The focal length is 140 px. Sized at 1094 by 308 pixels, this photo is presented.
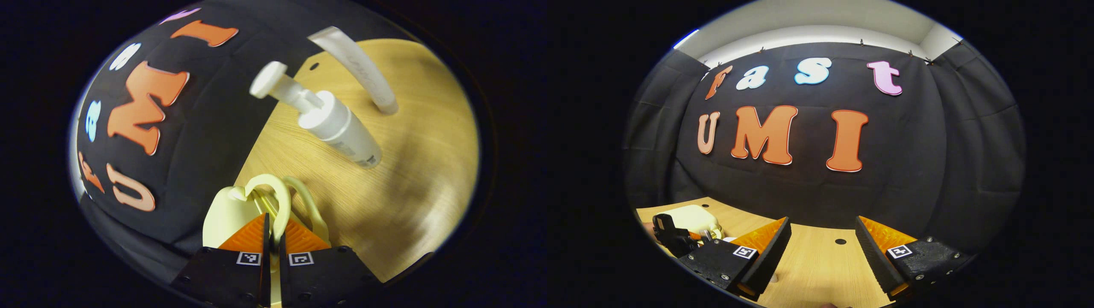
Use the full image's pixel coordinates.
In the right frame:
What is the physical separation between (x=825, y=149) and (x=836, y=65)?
1.697 ft

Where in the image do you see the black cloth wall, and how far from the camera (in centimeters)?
(910, 171), 56.3 centimeters

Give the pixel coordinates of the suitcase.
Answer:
(687,217)

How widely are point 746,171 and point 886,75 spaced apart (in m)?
0.93

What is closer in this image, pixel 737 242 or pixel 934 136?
pixel 737 242

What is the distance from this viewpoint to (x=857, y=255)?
40.3cm

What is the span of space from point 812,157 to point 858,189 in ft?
0.87

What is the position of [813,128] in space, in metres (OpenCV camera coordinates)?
(-0.040, -0.145, 0.587)

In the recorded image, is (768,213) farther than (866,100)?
Yes

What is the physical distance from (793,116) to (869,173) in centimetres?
44.4

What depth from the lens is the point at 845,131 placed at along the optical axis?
0.58 metres

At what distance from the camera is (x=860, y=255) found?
40.5 cm

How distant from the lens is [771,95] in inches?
23.75

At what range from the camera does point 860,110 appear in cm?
57.2

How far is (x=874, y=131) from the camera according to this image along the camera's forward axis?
57.3 centimetres

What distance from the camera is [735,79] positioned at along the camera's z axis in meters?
0.63

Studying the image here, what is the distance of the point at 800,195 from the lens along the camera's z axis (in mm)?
623

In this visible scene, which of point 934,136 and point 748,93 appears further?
point 748,93

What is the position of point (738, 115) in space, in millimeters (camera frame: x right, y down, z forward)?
(-445, -264, 605)
